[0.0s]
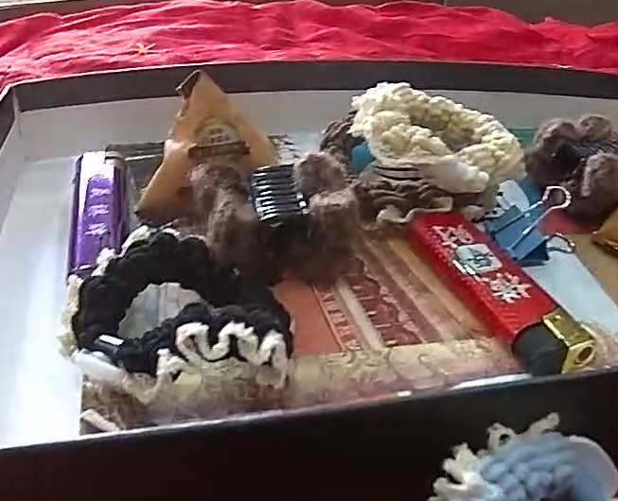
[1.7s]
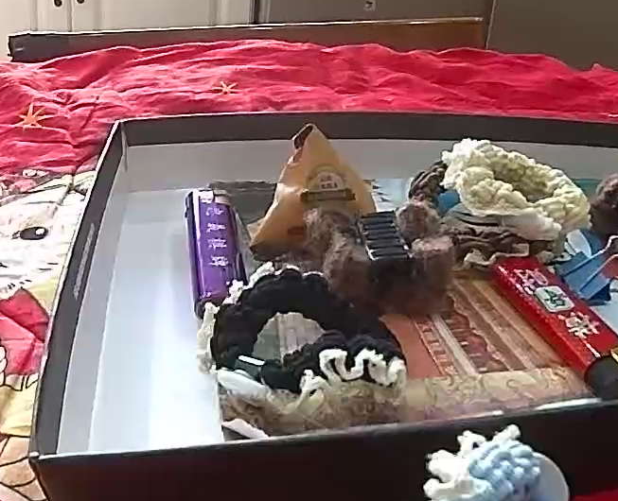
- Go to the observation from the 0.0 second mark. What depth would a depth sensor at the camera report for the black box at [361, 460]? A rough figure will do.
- around 15 cm
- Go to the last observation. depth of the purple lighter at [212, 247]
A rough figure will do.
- around 28 cm
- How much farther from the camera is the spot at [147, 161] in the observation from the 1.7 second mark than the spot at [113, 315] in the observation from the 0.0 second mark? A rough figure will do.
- 15 cm
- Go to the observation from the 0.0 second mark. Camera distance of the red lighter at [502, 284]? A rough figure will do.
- around 22 cm
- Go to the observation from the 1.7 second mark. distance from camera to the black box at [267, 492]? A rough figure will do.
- around 18 cm
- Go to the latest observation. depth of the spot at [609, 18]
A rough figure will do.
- around 136 cm
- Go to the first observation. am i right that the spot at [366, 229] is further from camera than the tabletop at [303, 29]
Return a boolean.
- false
